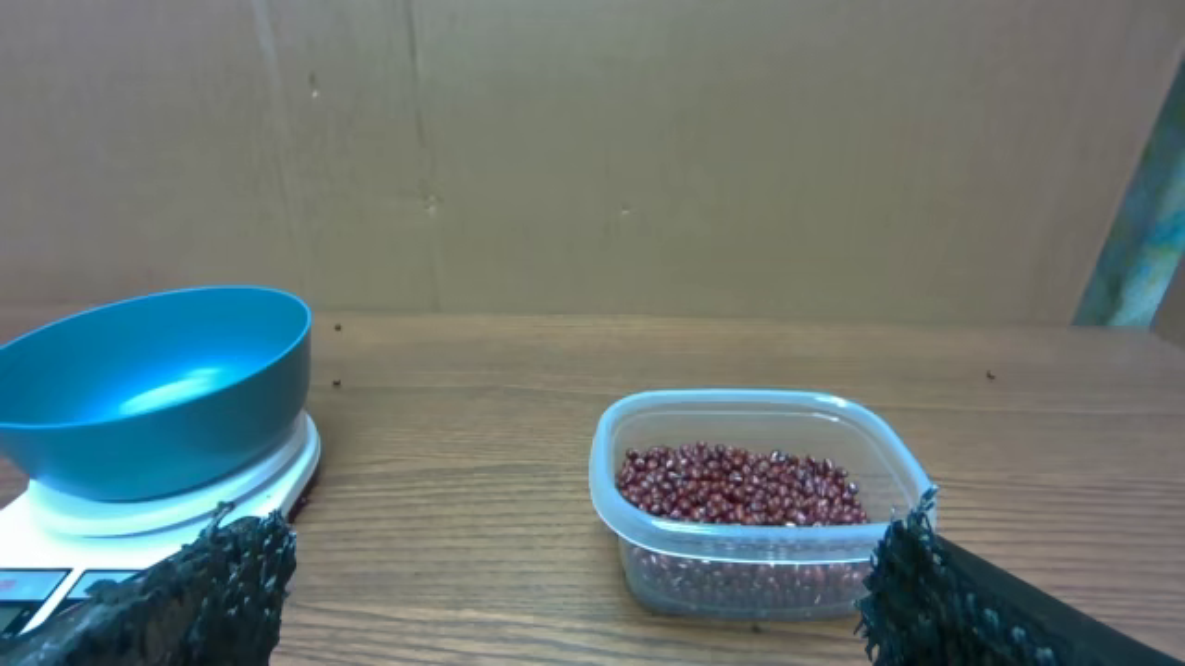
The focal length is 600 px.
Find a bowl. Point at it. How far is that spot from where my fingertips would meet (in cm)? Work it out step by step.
Where the fingertips would meet: pixel (586, 550), depth ≈ 9.5 cm
Bowl: pixel (734, 572), depth ≈ 26.0 cm
Ahead = object depth - fingertip depth = 26.0 - 9.5 = 16.5 cm
Right of the fingertips ≈ 6.4 cm
Down from the fingertips ≈ 7.1 cm
Distance = √(ahead² + right² + down²) = √(16.5² + 6.4² + 7.1²) = 19.1 cm
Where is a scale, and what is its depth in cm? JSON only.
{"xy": [80, 542], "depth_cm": 30.6}
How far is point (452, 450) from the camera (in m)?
0.418
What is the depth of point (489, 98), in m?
0.545
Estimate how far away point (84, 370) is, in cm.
37.2
